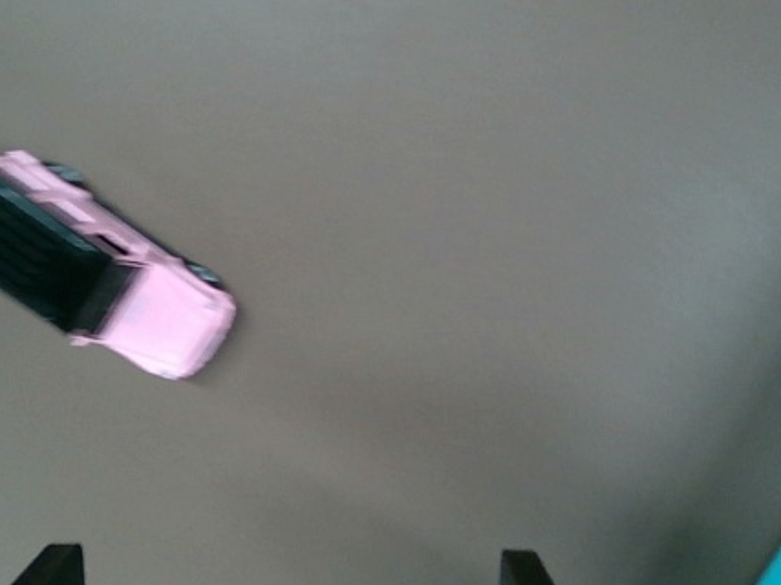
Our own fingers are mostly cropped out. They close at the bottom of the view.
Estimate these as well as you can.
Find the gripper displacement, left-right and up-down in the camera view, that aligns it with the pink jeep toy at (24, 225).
Left: 0.116 metres, then up: 0.078 metres.

